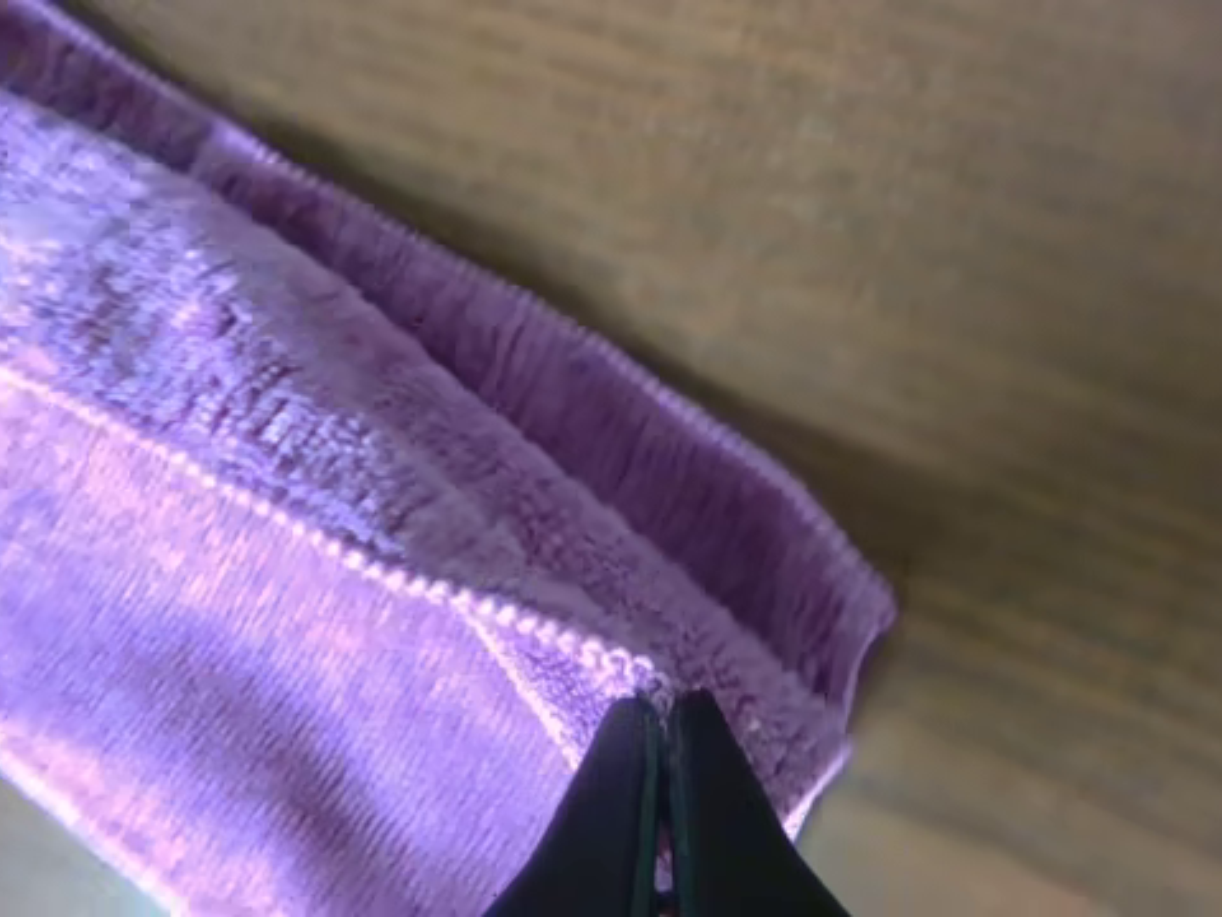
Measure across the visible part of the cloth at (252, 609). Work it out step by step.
Actual size ≈ 13.8 cm
Opposite edges: (104, 856), (464, 261)
Apparent size = √((464 - 104)² + (856 - 261)²) = 695 px
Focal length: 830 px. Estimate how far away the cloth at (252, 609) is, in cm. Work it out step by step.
Depth = focal length · actual size / apparent size = 830 · 13.8 / 695 = 16.5 cm
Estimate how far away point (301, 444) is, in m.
0.133
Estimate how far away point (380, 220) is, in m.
0.156
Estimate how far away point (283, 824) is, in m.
0.153
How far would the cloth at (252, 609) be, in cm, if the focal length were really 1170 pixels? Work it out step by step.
Depth = focal length · actual size / apparent size = 1170 · 13.8 / 695 = 23.2 cm
